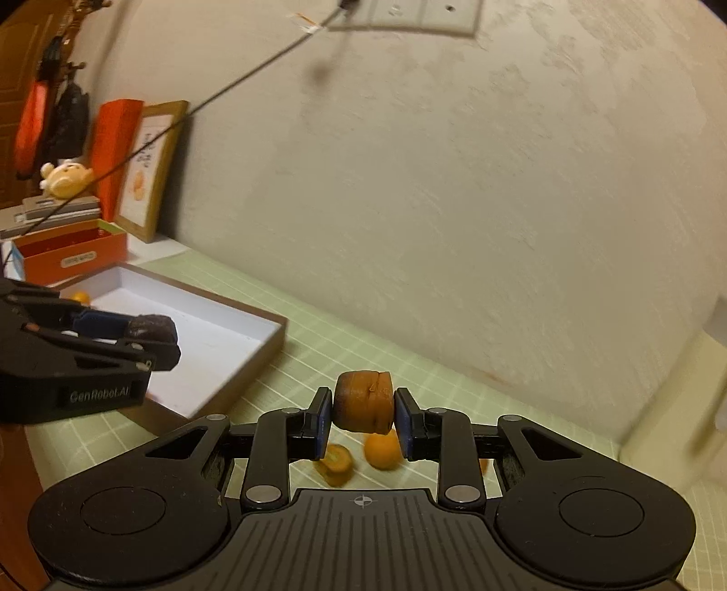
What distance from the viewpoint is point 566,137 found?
346mm

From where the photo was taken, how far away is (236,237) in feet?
2.132

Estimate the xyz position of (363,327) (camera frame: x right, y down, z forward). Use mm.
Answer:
(-3, 21, 569)

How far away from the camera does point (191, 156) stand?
0.660m

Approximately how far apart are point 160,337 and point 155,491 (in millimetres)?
170

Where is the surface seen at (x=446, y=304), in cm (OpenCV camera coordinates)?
(12.0, -1.5, 49.4)

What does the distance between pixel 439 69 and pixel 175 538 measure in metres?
0.544

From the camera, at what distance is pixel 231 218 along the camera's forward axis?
64.4cm

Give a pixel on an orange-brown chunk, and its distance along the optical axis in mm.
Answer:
(364, 401), 132 mm

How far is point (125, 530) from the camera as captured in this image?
1.50 inches

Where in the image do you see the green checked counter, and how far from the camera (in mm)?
[455, 387], 448 mm

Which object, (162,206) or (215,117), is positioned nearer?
(215,117)

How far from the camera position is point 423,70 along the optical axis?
402mm

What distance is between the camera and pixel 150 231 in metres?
0.669

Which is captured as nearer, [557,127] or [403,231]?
[557,127]

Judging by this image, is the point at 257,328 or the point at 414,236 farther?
the point at 414,236

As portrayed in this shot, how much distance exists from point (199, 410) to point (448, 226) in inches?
15.27

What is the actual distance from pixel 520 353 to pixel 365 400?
0.397 metres

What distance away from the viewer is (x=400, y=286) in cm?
52.0
